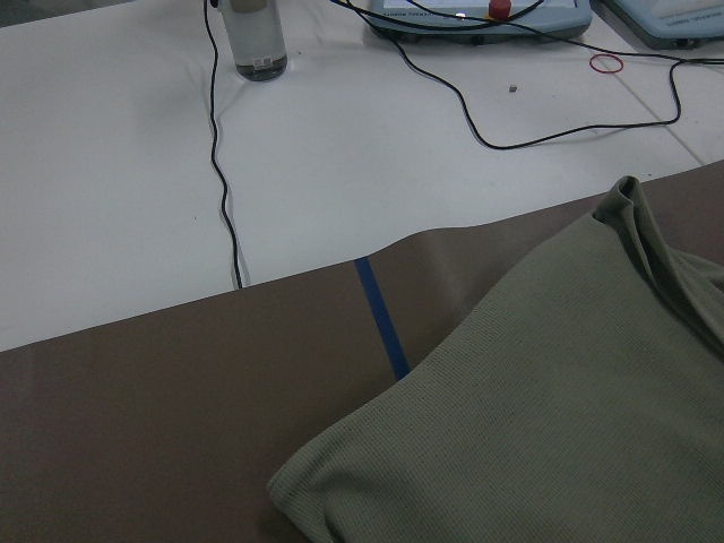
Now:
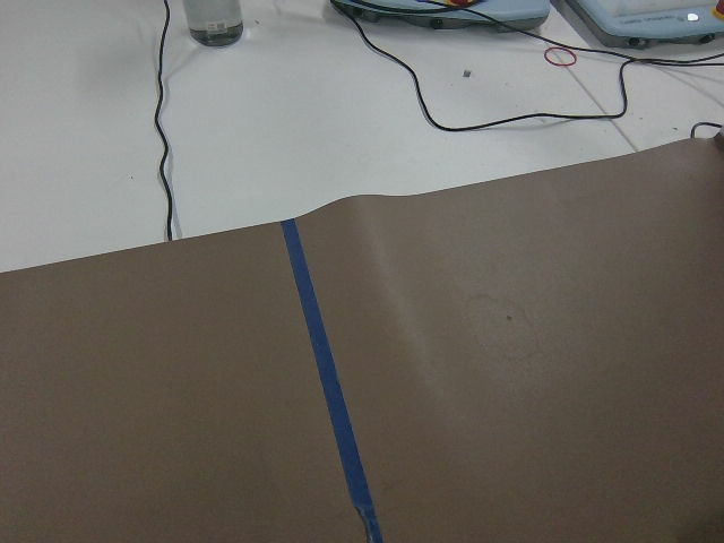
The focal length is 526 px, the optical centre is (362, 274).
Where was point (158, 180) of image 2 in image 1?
[221, 220]
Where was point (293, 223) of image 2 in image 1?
[366, 261]
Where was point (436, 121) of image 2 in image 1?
[486, 140]
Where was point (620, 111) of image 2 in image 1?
[674, 116]
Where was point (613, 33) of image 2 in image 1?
[660, 36]
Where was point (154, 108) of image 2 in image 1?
[210, 147]
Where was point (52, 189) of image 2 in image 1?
[122, 234]
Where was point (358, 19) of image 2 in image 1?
[399, 42]
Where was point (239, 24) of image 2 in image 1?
[283, 57]
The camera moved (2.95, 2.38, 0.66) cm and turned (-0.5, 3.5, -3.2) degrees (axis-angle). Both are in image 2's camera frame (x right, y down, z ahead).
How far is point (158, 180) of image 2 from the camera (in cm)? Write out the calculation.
Match in image 1: (221, 220)
Lens distortion: small
Corrected for the turn = (221, 220) rotated by (0.5, -3.5, 3.2) degrees = (189, 205)
Disparity in x = 189 - 158 = 31 px
Pixels from centre = 189 - 362 = -173 px
Depth = (focal length * move right - pixels from centre * move ahead) / disparity = (526 * 2.95 - (-173) * 0.66) / 31 = (1551.7 - (-114.18)) / 31 = 1665.88 / 31 = 53.7 cm
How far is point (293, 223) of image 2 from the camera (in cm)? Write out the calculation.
Match in image 1: (366, 261)
Lens distortion: small
Corrected for the turn = (366, 261) rotated by (0.5, -3.5, 3.2) degrees = (335, 256)
Disparity in x = 335 - 293 = 42 px
Pixels from centre = 335 - 362 = -27 px
Depth = (focal length * move right - pixels from centre * move ahead) / disparity = (526 * 2.95 - (-27) * 0.66) / 42 = (1551.7 - (-17.82)) / 42 = 1569.52 / 42 = 37.4 cm
